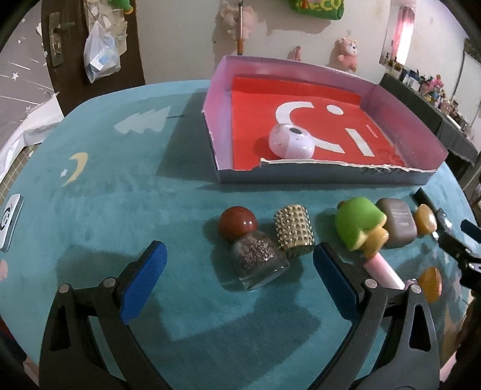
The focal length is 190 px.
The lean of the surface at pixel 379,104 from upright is 2 deg.
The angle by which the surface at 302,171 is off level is 71 deg.
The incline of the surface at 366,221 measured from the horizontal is 26 deg.
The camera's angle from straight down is 37 deg.
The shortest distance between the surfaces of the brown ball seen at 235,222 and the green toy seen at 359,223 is 6.2cm.
